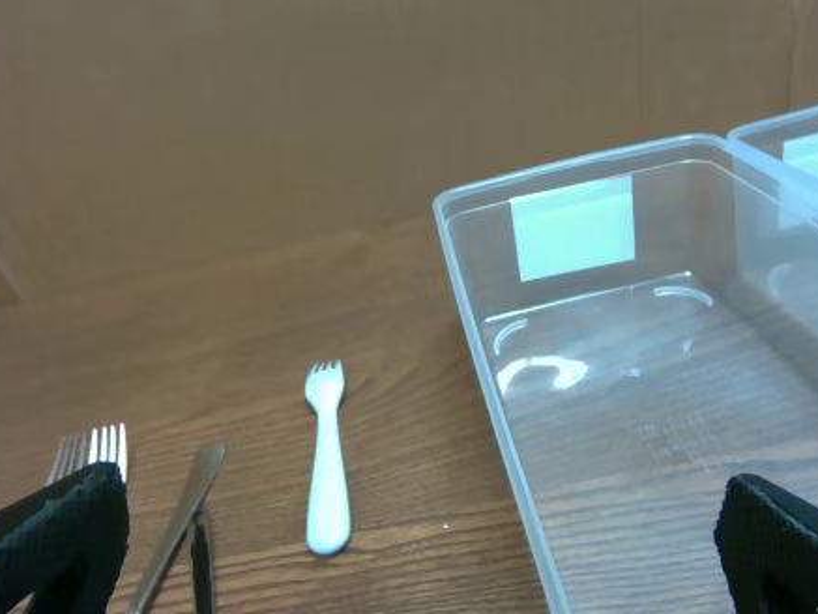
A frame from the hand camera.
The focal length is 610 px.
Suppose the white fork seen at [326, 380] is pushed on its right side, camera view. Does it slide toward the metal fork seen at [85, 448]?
yes
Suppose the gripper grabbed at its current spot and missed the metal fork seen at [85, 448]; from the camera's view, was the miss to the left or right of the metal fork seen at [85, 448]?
right
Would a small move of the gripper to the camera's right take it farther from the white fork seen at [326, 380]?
yes
